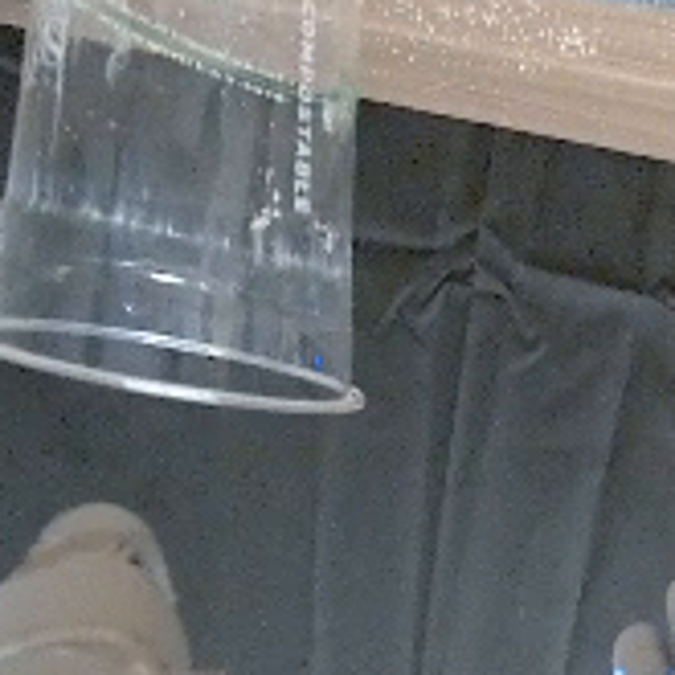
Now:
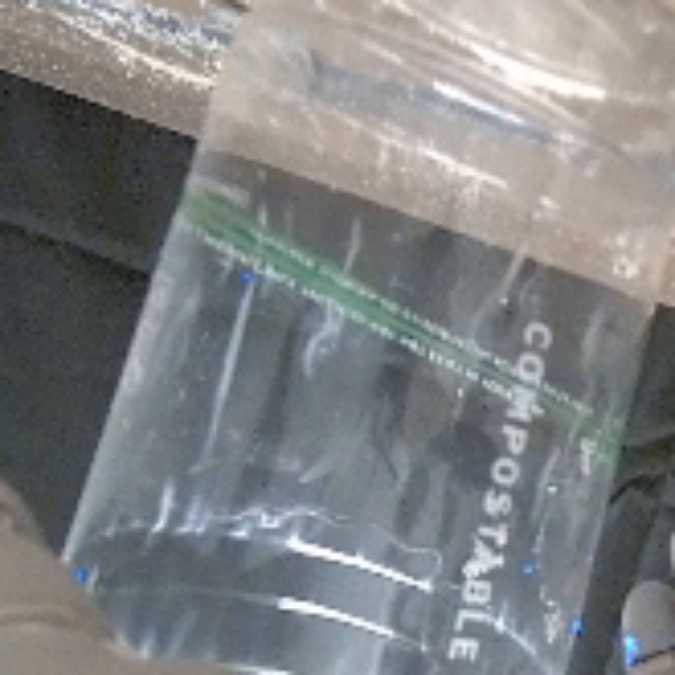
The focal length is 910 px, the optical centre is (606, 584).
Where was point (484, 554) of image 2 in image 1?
[296, 138]
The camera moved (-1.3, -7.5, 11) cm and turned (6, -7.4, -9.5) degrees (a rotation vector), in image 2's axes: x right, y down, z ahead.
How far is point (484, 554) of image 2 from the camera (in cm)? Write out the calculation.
Same point in image 1: (296, 138)
Lens distortion: small, but non-square pixels can throw off triangulation
Estimated depth ≈ 11.1 cm
